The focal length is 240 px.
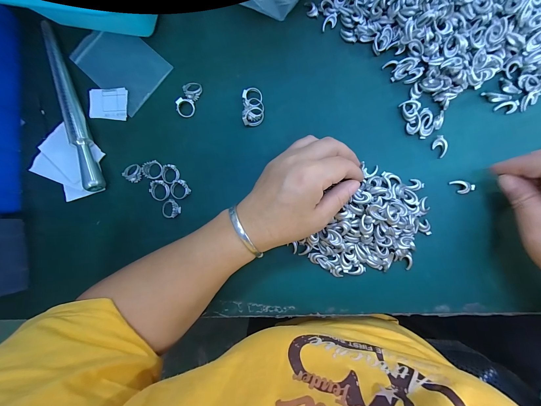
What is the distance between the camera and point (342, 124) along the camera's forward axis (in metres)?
0.258

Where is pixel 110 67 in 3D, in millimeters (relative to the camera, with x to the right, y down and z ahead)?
(-201, -169, 296)

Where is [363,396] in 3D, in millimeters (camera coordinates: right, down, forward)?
(64, 132, 162)

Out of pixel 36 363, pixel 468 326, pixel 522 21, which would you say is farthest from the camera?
pixel 468 326

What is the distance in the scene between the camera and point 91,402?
0.138 m

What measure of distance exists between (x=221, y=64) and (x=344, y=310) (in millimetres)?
311

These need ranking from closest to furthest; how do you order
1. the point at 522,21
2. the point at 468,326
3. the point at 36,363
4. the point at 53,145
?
the point at 36,363 → the point at 522,21 → the point at 53,145 → the point at 468,326

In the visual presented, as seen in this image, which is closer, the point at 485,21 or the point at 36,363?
the point at 36,363

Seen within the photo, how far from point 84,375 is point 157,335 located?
6.7cm

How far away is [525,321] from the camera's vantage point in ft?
1.060

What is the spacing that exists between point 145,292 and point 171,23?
307 millimetres

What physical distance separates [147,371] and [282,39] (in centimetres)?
35.6

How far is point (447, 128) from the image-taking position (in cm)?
24.0

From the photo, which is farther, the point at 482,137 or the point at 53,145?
the point at 53,145

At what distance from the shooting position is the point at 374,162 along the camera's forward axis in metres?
0.251

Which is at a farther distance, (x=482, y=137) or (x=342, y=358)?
(x=482, y=137)

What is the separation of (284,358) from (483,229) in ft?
0.739

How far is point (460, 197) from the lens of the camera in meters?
0.237

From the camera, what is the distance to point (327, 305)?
9.85 inches

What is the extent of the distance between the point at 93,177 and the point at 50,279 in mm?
197

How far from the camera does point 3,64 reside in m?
0.293

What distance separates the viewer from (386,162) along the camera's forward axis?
0.817ft

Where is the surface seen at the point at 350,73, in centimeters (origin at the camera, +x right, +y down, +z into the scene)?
(8.9, -14.4, 26.2)
